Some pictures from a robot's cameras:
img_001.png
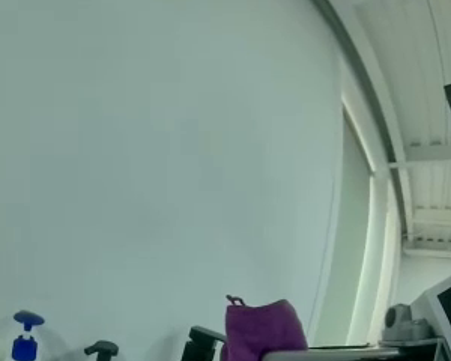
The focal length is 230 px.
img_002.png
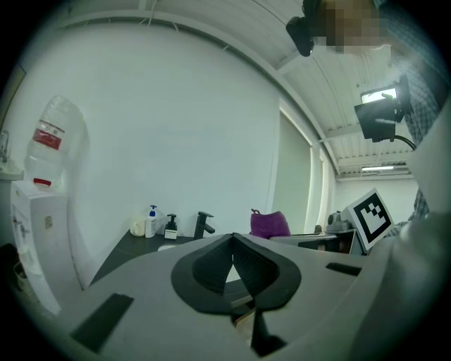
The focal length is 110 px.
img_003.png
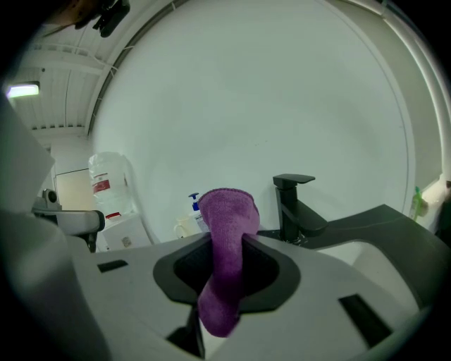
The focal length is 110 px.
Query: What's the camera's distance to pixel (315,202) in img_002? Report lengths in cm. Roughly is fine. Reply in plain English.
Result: The camera is separated from pixel (315,202) in img_002 by 210cm.
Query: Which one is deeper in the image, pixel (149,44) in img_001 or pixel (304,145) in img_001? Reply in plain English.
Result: Out of pixel (304,145) in img_001 and pixel (149,44) in img_001, the one further from the camera is pixel (304,145) in img_001.
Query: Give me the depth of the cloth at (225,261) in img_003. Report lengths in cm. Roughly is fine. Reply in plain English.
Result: The z-distance from the camera to the cloth at (225,261) in img_003 is 8cm.
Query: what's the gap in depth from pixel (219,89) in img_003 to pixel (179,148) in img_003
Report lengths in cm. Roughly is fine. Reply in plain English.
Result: Pixel (179,148) in img_003 is farther from the camera than pixel (219,89) in img_003 by 10cm.
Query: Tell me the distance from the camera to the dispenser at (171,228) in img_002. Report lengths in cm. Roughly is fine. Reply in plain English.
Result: Relative to the camera, the dispenser at (171,228) in img_002 sits at a depth of 59cm.
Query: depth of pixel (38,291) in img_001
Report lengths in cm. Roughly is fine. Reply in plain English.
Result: The camera sees pixel (38,291) in img_001 at a depth of 23cm.
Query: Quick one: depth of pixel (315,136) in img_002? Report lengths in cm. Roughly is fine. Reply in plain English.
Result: Along the camera's viewing axis, pixel (315,136) in img_002 is 197cm out.
